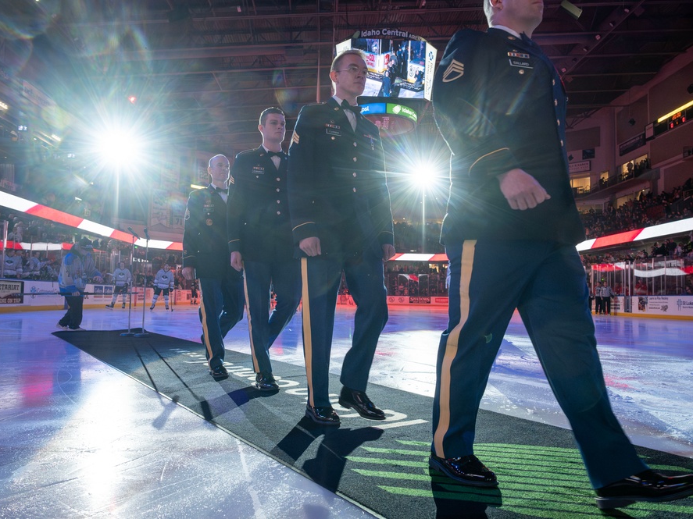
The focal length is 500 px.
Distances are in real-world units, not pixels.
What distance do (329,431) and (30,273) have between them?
48.4 feet

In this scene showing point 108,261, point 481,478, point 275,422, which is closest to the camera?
point 481,478

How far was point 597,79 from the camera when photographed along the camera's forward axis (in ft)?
81.7

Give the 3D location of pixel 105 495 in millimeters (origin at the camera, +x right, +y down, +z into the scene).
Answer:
(-691, 677, 1421)

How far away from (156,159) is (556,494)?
28528 mm

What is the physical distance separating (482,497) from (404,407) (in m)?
1.16

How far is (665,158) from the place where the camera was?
964 inches

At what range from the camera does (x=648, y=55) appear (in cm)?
2170

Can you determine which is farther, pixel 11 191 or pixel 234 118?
pixel 234 118

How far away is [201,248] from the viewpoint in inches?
151

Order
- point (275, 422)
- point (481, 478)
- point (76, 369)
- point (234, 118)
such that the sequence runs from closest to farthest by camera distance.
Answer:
point (481, 478), point (275, 422), point (76, 369), point (234, 118)

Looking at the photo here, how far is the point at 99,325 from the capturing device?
8.86 meters

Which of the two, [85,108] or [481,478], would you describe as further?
[85,108]

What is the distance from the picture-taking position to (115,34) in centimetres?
1710

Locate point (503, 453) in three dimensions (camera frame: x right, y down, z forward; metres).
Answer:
(0.59, 0.73, 1.86)

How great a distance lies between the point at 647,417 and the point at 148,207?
27.4 metres

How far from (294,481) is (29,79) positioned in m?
21.7

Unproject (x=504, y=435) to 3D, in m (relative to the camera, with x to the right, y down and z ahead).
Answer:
(0.66, 0.74, 2.10)

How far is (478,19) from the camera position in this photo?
18.3 metres

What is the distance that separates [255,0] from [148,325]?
44.3 feet

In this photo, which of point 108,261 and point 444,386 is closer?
point 444,386

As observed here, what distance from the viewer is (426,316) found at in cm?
1390

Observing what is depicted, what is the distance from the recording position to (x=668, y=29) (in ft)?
61.1
